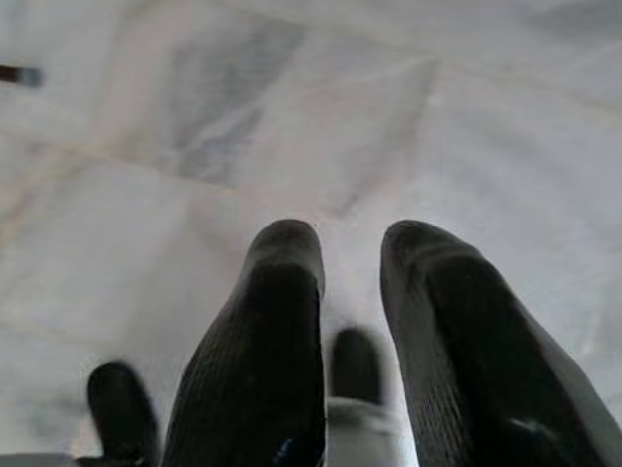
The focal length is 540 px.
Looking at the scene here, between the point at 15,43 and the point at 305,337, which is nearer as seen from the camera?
the point at 305,337

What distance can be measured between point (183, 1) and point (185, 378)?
80.4 centimetres

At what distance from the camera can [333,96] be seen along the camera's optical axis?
70.6 cm

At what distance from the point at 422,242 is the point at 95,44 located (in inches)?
31.85

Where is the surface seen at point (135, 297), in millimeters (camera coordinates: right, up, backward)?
(-225, -81, -677)

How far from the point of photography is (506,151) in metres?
0.694

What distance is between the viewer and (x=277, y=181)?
0.690 metres

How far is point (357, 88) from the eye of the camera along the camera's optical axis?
2.321 feet

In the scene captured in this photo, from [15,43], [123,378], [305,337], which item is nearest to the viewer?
[305,337]

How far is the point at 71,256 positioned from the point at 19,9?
414 mm

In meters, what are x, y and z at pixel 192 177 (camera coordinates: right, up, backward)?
(-0.156, 0.075, -0.695)

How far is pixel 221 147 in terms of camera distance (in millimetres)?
700

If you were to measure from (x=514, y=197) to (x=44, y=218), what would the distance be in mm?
612

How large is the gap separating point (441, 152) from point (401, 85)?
4.09 inches

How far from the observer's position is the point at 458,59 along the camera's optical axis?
720 mm

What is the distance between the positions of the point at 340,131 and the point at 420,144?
0.340 ft

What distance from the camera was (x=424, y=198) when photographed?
684 mm

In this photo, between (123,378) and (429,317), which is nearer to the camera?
(429,317)

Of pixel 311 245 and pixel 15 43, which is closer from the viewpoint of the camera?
pixel 311 245

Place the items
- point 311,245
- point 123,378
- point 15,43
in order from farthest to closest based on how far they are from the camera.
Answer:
point 15,43 → point 123,378 → point 311,245

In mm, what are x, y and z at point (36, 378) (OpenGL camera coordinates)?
(-348, -184, -667)

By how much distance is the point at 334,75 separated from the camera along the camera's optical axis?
0.712 m

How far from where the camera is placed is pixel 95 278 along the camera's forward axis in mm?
681
